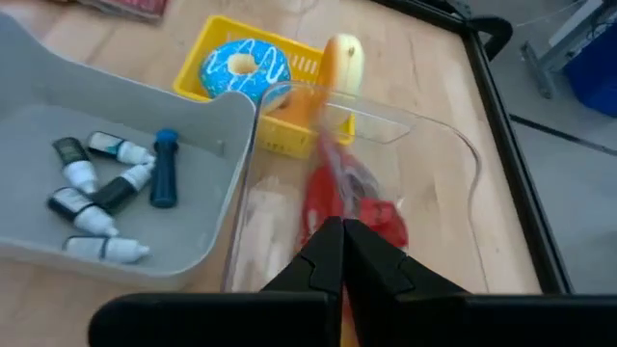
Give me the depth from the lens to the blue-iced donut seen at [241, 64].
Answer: 28 cm.
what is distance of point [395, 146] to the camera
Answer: 36 cm.
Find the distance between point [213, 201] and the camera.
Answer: 25 cm.
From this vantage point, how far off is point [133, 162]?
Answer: 24 cm.
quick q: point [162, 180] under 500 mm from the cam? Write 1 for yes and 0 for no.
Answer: 1
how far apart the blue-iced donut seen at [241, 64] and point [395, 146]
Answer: 19 cm.
